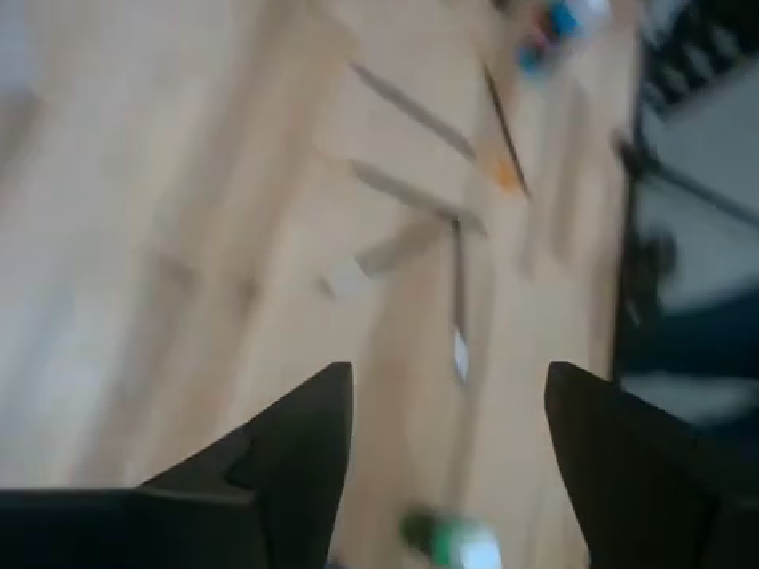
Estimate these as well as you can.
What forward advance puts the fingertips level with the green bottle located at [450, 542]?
148 mm

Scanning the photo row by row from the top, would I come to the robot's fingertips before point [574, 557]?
yes

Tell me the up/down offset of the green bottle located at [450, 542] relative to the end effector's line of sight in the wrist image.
195 mm down

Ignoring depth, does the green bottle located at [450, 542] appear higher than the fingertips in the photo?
no

